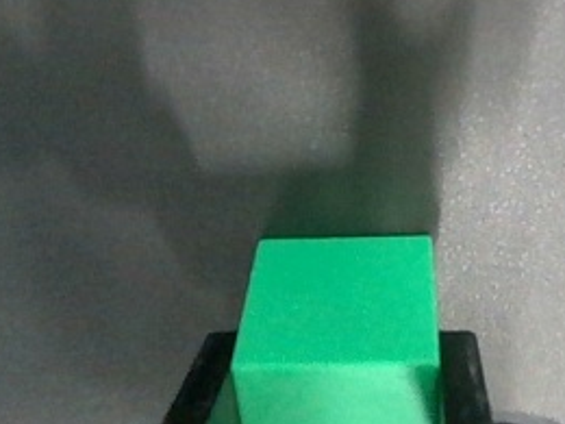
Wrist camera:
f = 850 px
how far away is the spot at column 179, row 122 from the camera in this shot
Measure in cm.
About 15.5 cm.
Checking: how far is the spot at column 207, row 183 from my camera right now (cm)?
About 16.3 cm.
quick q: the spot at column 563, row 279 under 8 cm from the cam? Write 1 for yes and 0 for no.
0
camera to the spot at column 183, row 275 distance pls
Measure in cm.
About 17.6 cm.
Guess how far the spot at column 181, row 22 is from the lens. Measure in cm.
About 14.3 cm.
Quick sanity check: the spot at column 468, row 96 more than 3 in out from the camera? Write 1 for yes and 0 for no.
1
